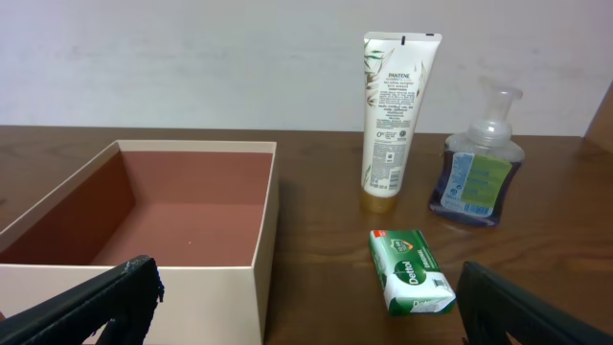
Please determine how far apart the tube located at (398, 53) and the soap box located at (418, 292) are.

Best guess: 9.0 inches.

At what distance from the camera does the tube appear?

I'd say 12.4 inches.

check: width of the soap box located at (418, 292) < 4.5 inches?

yes

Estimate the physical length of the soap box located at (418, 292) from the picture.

3.3 inches end to end.

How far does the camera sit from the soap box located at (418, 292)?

Depth: 10.3 inches.

